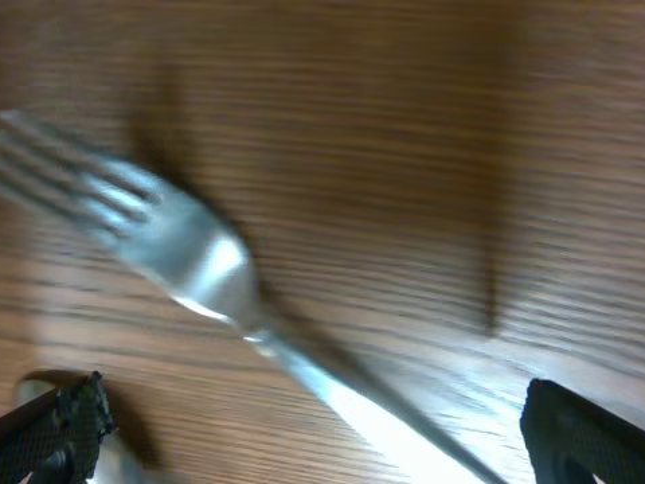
more distant: the spot at column 585, row 262 or the spot at column 19, row 300: the spot at column 19, row 300
camera range to the spot at column 532, row 141: 10 cm
camera depth of the spot at column 544, row 317: 11 cm
sensor-to-spot at column 194, row 334 distance: 12 cm
the spot at column 477, row 277 distance from lens: 11 cm
camera range to the spot at column 515, row 264: 11 cm
dist the spot at column 19, row 300 to the spot at column 477, row 277: 13 cm
range the spot at column 585, row 262 to the spot at column 532, row 141: 3 cm
